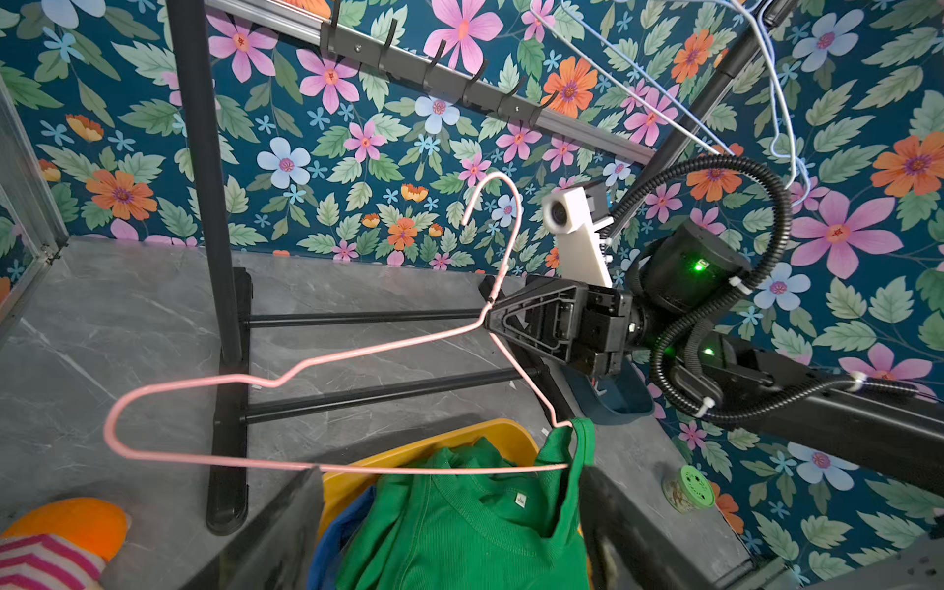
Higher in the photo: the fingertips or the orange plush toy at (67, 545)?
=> The fingertips are higher in the photo.
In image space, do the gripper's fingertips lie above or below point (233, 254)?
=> The gripper's fingertips appear below point (233, 254) in the camera image.
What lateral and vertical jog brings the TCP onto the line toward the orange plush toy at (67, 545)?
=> Correction is 34.0 centimeters left and 22.3 centimeters down.
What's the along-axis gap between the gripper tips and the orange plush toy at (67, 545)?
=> Close to 10.1 centimeters.
